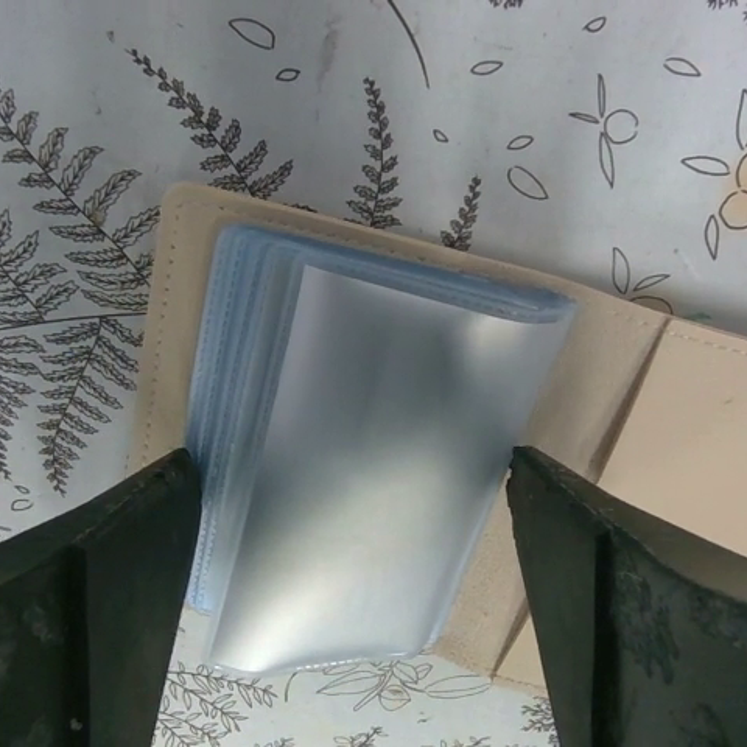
Find the depth of the card holder located at (377,357).
A. 3 inches
B. 5 inches

B.

In the real world, how wide is the card holder located at (377,357)?
A. 7 inches
B. 3 inches
C. 4 inches

B.

